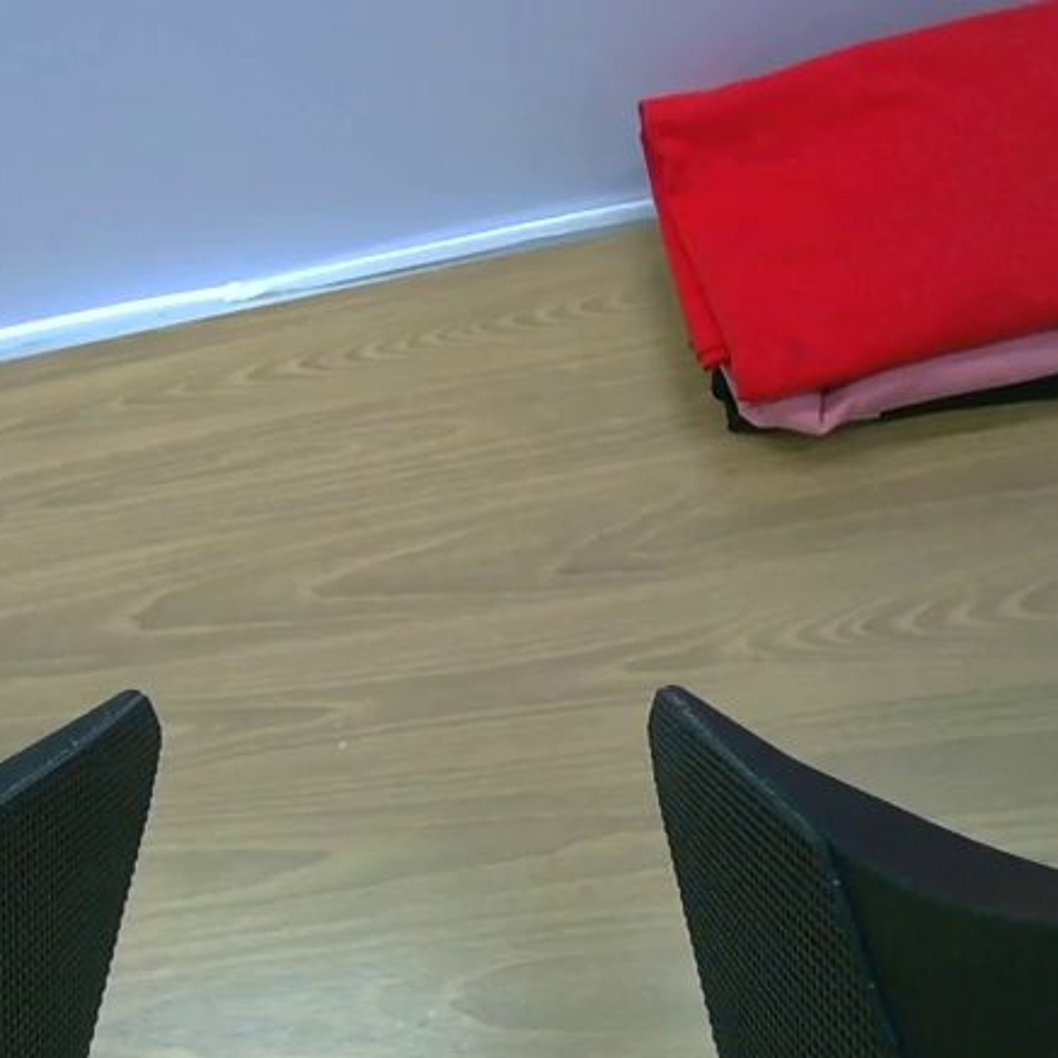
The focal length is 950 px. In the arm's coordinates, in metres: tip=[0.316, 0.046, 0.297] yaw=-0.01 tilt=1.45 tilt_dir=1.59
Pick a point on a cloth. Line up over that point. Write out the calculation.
Cloth: pixel (986, 180)
Spot straight below the gripper: (599, 1008)
Gap right in the image ≈ 0.226 m
Gap up in the image ≈ 0.331 m
Image right, in the arm's axes = (cos(yaw), sin(yaw)) = (cos(-0.01), sin(-0.01)) = (1.000, -0.010)
Image up, in the arm's axes = (-sin(yaw), cos(yaw)) = (0.010, 1.000)
Move = gap right * image right + gap up * image up = 0.226 * (1.000, -0.010) + 0.331 * (0.010, 1.000) = (0.229, 0.329) m
Target = tip + move = (0.316, 0.046) + (0.229, 0.329) = (0.545, 0.375) m
Distance to move = sqrt(0.229^2 + 0.329^2) = 0.401 m
Lined up before moving (within 0.02 m)? 0.401 >= 0.02, so no
